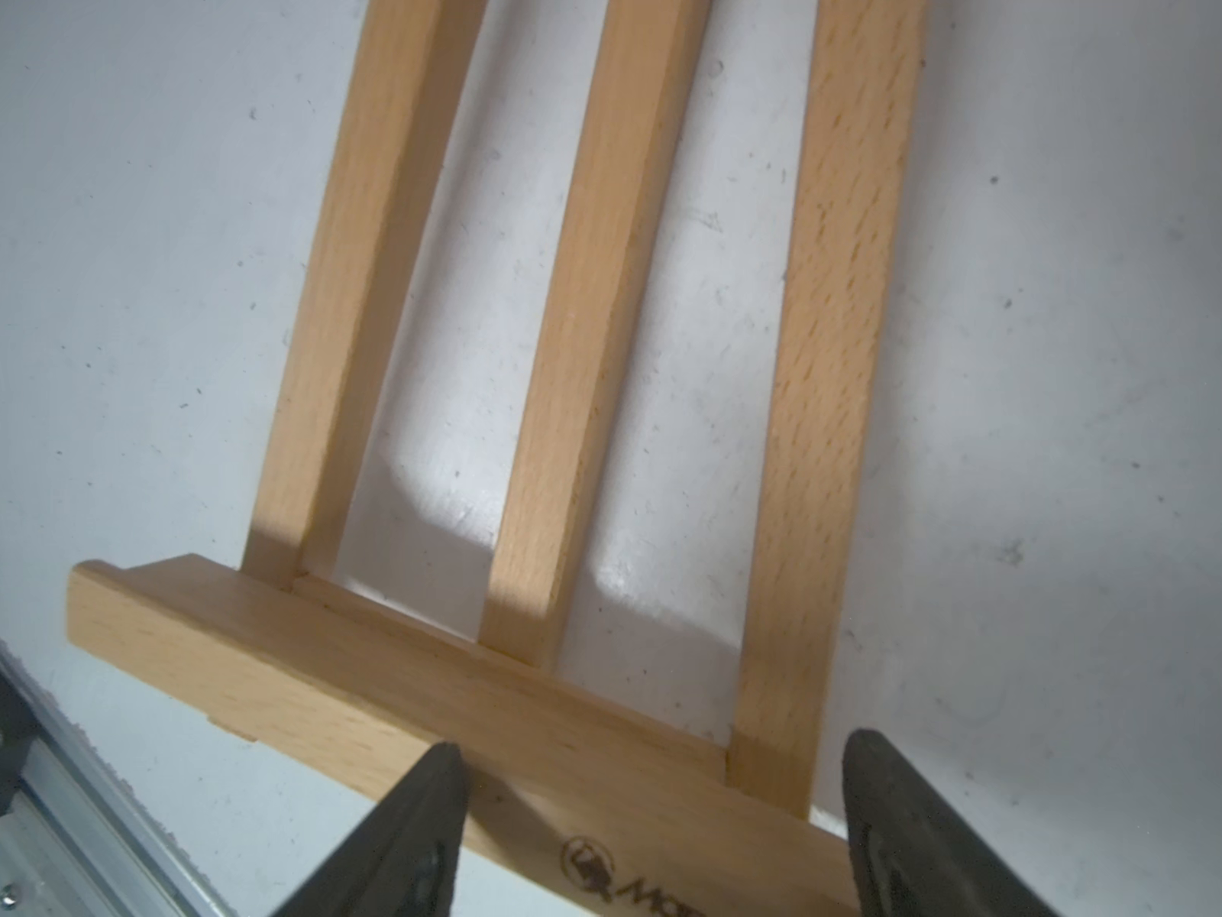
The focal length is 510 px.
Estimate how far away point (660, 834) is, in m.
0.087
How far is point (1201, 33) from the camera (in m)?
0.099
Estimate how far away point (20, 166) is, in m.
0.199
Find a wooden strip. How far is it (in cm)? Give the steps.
Pixel: (654, 33)
Opposite edges: (545, 317), (631, 335)
Size in the image = sqrt((631 - 545)^2 + (335 - 317)^2) = 88 px
Actual size: about 2.1 cm
Depth = focal length * actual size / size in the image = 510 * 2.1 / 88 = 12.2 cm
